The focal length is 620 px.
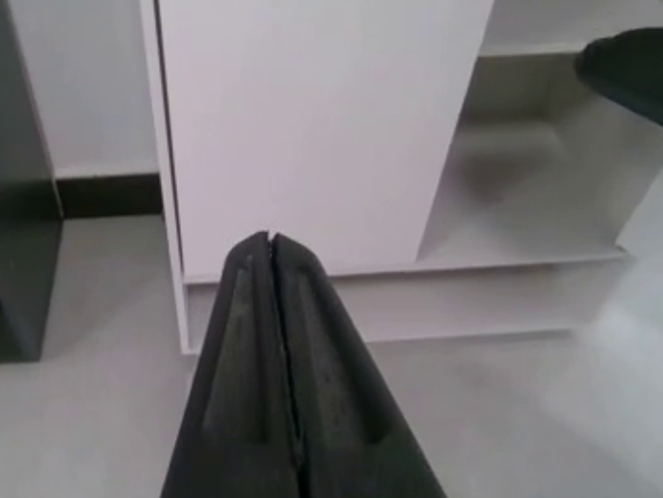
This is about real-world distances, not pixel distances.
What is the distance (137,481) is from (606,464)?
39.5cm

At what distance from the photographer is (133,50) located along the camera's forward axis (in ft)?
1.887

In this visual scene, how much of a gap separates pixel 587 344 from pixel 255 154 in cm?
40.2

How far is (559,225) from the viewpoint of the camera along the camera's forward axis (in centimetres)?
58.2

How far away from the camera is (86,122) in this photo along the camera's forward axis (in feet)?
2.009

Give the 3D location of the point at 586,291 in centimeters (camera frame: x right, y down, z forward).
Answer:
(22.9, 4.1, 61.8)

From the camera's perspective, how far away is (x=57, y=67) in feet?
1.865

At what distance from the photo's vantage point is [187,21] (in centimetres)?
34.7

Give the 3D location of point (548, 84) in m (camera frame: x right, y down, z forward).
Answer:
(0.210, -0.163, 0.673)

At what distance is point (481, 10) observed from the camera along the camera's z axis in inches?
15.03

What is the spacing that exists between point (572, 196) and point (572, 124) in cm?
7.8

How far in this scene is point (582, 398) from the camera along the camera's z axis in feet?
1.980

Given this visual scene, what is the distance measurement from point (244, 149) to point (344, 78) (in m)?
0.079

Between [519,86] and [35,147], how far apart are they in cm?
48.8

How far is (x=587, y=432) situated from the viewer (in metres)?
0.579

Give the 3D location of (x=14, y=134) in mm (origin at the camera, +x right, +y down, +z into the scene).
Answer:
(-283, -104, 519)

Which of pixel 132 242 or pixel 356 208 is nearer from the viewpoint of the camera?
pixel 356 208

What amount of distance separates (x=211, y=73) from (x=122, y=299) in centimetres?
32.0

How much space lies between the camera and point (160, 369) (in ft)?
1.842

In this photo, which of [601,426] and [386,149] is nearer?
[386,149]

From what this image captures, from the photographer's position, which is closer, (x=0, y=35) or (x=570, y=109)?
(x=0, y=35)
